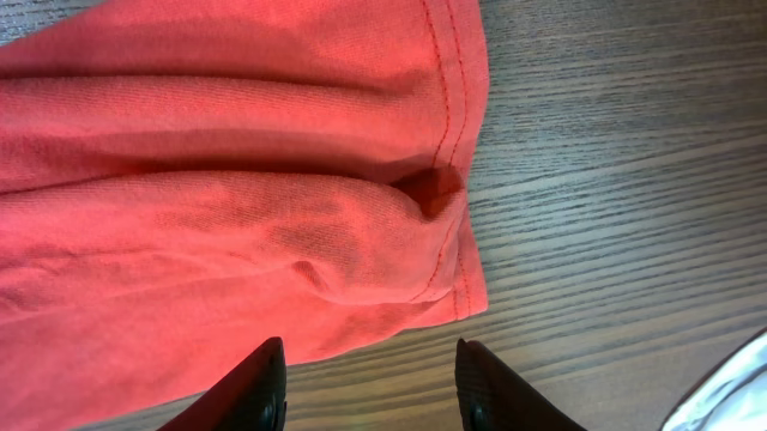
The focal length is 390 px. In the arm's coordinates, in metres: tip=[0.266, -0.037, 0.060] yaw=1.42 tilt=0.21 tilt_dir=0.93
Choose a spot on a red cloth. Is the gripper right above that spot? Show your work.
Red cloth: pixel (237, 133)
Where the gripper would land: (358, 259)
Offset right in the picture: about -0.034 m
Offset up in the picture: about 0.039 m
Picture right, in the arm's axes = (cos(yaw), sin(yaw)) = (cos(1.42), sin(1.42)) = (0.150, 0.989)
Picture up, in the arm's axes = (-sin(yaw), cos(yaw)) = (-0.989, 0.150)
Move = offset right * picture right + offset up * picture up = -0.034 * (0.150, 0.989) + 0.039 * (-0.989, 0.150) = (-0.044, -0.028) m
Target = tip + move = (0.266, -0.037) + (-0.044, -0.028) = (0.222, -0.065) m
Length of the move = sqrt((-0.044)^2 + (-0.028)^2) = 0.052 m
Lined up (within 0.02 m)? 0.052 >= 0.02, so no
